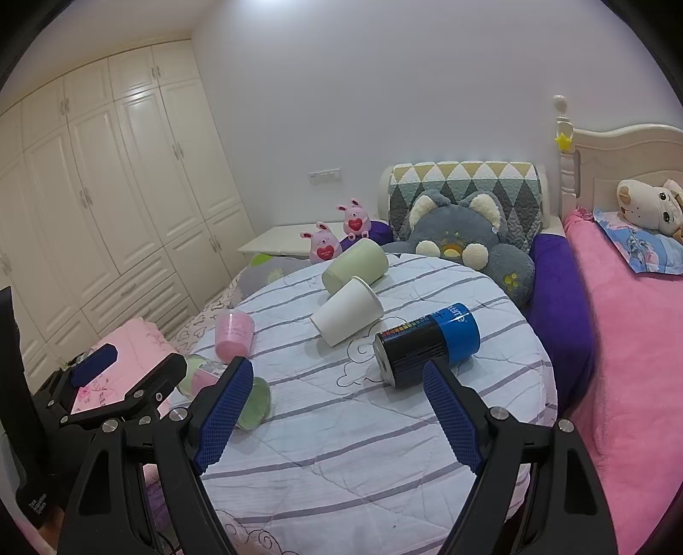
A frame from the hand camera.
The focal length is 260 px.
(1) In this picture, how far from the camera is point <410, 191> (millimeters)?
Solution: 1030 mm
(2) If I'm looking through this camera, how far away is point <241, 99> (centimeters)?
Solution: 141.1 cm
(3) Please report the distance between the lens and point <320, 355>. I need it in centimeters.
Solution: 36.0 cm
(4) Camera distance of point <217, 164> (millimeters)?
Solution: 1816 mm
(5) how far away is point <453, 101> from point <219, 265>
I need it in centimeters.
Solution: 197.2 cm
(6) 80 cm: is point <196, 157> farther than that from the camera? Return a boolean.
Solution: true
